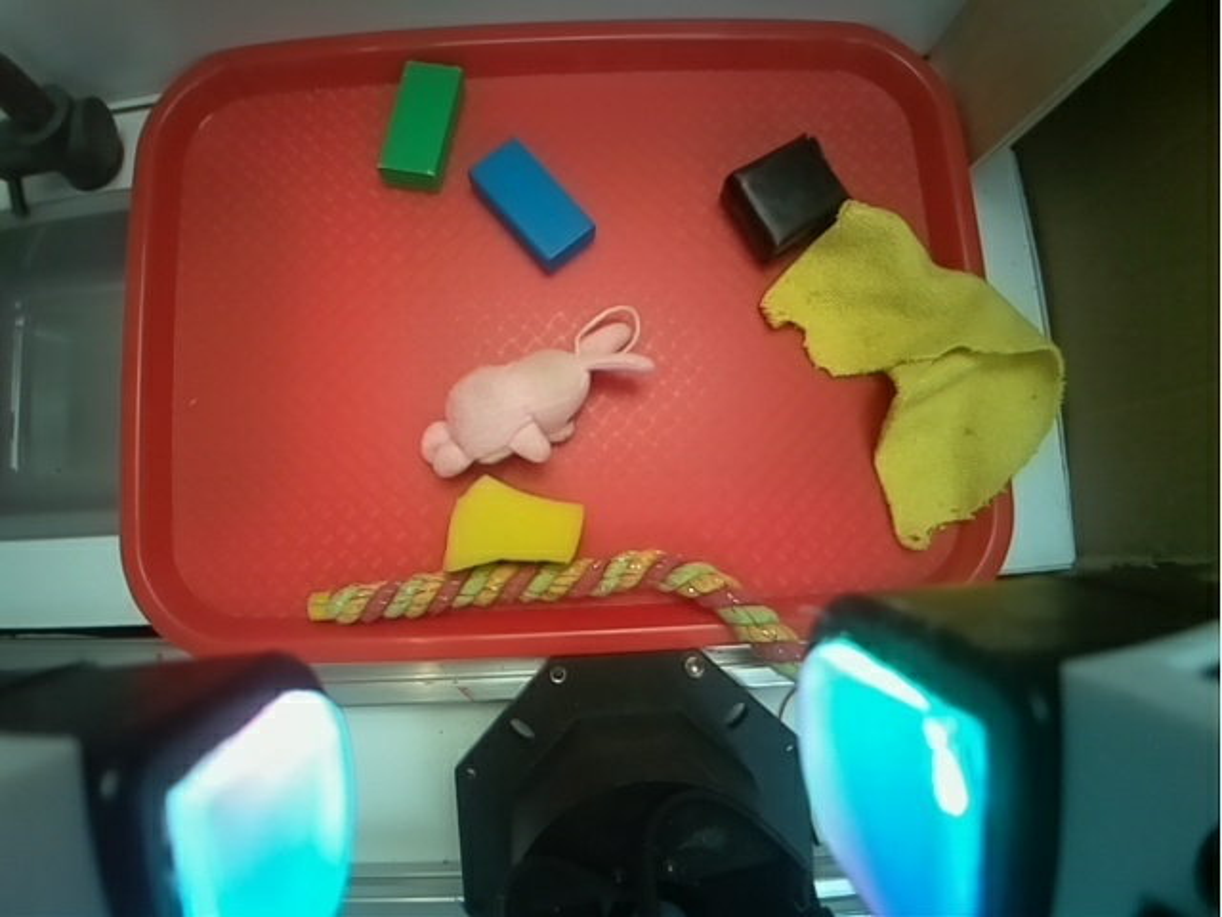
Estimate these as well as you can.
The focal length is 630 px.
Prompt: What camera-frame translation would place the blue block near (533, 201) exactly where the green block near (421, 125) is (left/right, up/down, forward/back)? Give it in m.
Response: 0.053 m left, 0.039 m up, 0.003 m forward

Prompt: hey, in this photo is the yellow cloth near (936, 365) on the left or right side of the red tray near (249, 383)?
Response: Right

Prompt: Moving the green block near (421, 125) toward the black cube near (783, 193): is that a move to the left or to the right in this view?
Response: Right

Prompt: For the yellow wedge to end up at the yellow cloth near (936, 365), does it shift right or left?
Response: Right

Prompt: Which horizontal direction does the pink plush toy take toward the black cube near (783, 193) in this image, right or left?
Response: Right

